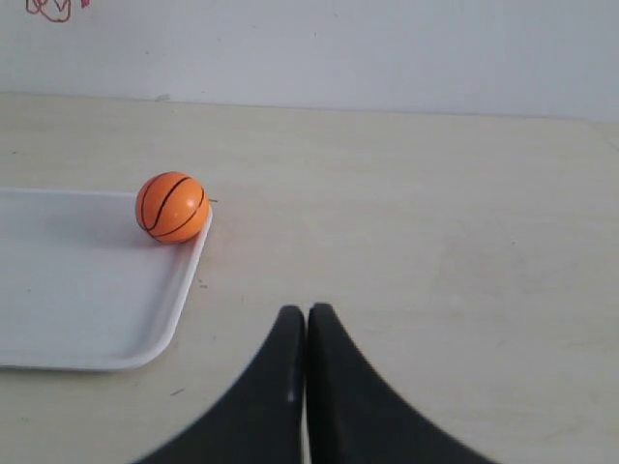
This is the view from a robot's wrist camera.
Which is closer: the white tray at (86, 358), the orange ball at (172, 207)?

The white tray.

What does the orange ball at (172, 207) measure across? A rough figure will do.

6 cm.

